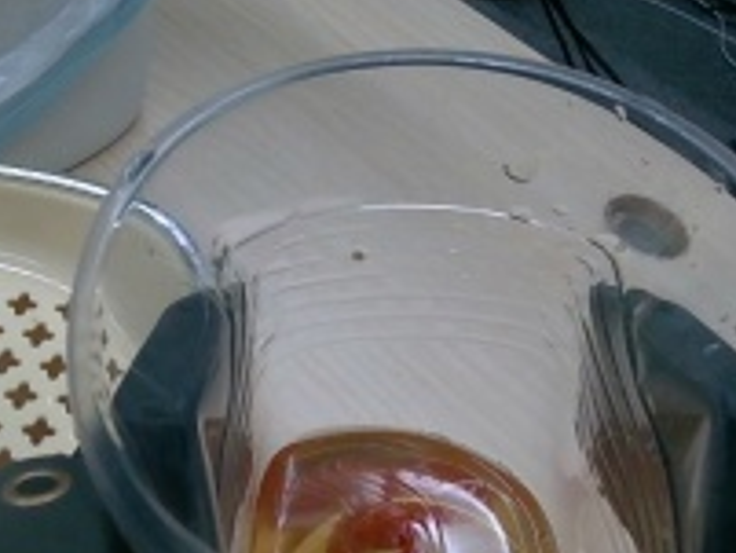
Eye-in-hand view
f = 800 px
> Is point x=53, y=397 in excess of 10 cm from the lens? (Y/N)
Y
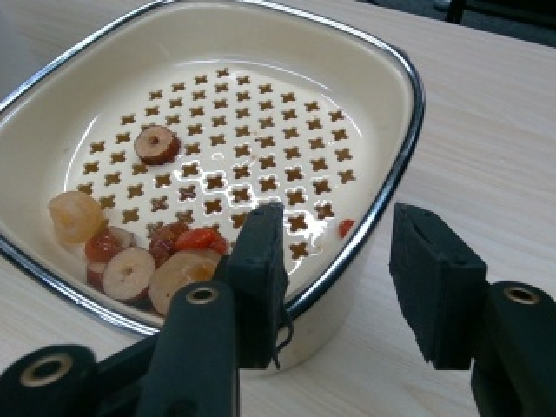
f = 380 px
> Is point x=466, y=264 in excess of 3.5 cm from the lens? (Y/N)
Y
